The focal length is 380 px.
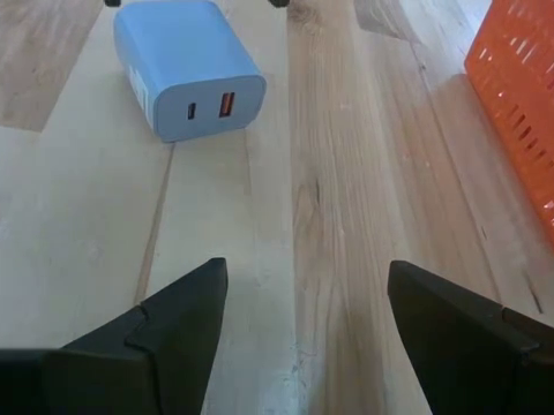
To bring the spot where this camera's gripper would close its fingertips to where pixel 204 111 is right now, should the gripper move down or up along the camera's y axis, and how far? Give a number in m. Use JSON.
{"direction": "up", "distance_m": 0.056}

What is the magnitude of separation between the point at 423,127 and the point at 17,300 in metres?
0.186

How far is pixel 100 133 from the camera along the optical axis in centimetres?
14.2

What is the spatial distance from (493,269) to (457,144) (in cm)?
7.1

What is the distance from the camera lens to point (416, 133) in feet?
0.626

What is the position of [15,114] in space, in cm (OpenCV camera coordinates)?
(-9.6, -3.4, 13.7)

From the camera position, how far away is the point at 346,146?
0.564 feet

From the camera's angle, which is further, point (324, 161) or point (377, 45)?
point (377, 45)

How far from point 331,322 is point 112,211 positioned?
82 millimetres

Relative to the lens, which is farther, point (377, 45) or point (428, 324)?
point (377, 45)

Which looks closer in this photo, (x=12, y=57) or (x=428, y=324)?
(x=428, y=324)

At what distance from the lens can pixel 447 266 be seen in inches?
5.81

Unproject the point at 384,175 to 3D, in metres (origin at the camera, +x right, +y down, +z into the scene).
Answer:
(0.048, -0.014, 0.168)

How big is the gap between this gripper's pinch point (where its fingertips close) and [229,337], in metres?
0.031

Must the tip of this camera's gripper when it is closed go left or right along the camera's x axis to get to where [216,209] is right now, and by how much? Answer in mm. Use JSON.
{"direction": "left", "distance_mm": 31}

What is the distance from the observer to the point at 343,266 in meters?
0.136

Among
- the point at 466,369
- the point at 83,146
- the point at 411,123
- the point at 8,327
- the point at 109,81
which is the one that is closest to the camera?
the point at 466,369

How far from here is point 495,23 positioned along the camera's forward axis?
0.206 meters

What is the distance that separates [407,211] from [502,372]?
10.2 centimetres

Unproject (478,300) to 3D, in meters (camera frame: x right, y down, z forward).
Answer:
(0.042, 0.019, 0.078)

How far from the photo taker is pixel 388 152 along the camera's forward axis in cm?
17.7

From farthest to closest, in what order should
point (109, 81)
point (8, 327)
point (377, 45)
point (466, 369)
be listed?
point (377, 45) → point (109, 81) → point (8, 327) → point (466, 369)

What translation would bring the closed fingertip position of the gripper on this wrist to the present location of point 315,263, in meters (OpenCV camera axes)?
(0.004, 0.000, 0.025)

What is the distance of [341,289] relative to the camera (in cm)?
13.1

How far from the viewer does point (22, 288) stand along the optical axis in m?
0.097

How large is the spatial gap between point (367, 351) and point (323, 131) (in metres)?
0.097

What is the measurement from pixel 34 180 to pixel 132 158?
0.033 meters
